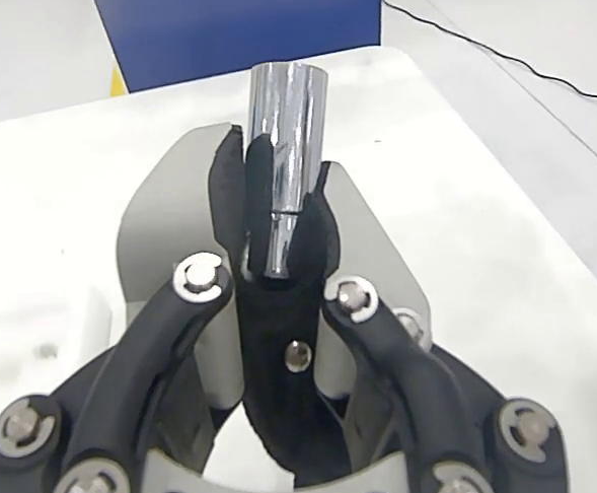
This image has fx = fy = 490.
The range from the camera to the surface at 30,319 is 36.8 centimeters.
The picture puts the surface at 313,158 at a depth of 11.3 centimeters.
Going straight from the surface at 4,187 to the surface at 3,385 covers 28.1 centimeters.
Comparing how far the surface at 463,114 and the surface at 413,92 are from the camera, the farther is the surface at 463,114.
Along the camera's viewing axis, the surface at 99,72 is 185.3 centimeters out.
